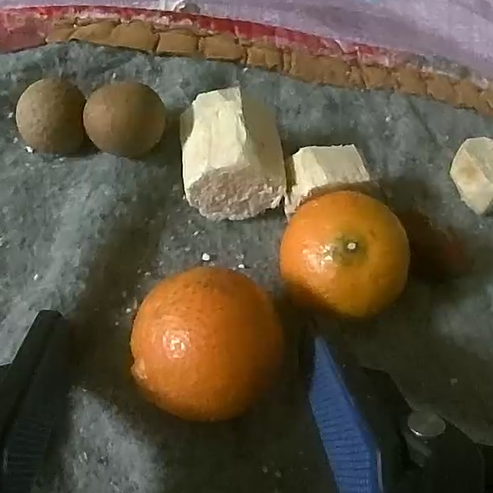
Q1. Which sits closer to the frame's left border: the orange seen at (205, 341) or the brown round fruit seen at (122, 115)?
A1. the brown round fruit

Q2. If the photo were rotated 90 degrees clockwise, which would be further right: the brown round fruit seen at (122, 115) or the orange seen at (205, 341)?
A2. the brown round fruit

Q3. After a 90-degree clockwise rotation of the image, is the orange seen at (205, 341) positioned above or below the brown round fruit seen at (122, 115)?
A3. below

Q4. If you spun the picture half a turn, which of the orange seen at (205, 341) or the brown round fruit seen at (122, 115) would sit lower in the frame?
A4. the brown round fruit

